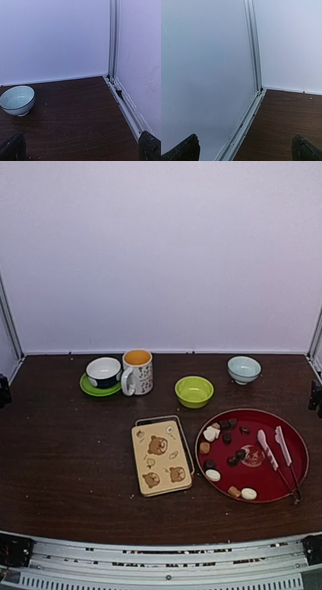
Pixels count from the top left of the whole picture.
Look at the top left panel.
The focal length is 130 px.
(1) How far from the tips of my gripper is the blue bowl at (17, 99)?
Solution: 351 mm
